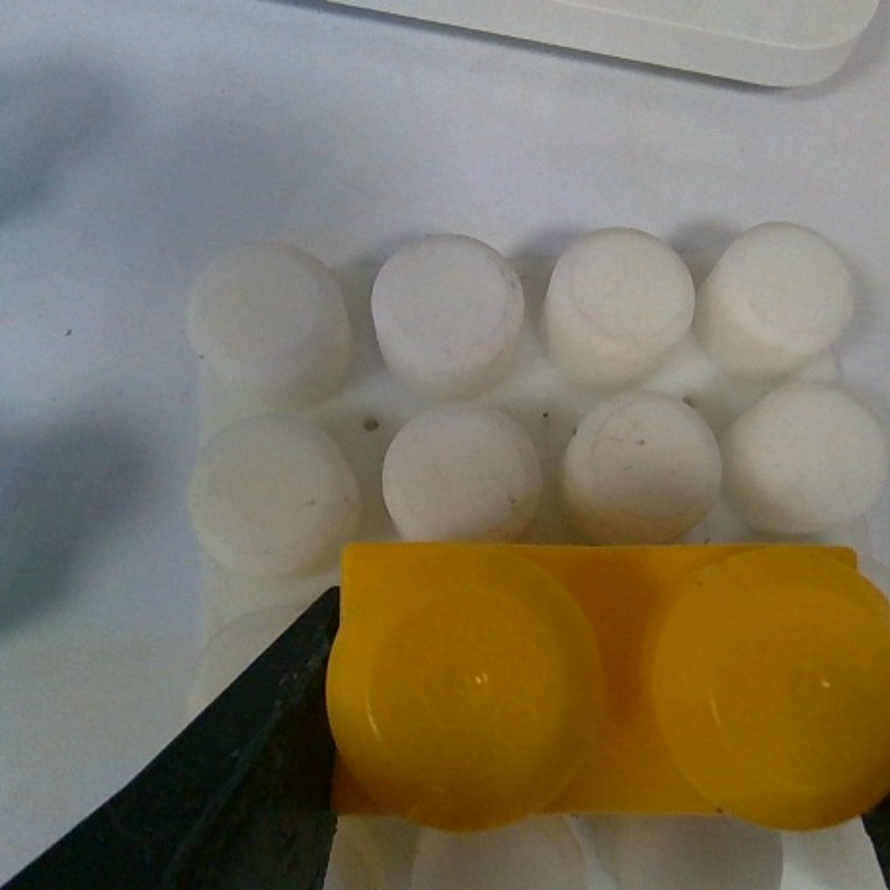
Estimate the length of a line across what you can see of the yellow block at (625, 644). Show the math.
True size ≈ 2.8 cm
Opposite edges: (625, 547), (625, 810)
Size in the image = 810 - 547 = 263 px
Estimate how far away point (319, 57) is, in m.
0.177
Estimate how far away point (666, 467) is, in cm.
13.3
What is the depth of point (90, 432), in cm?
14.8
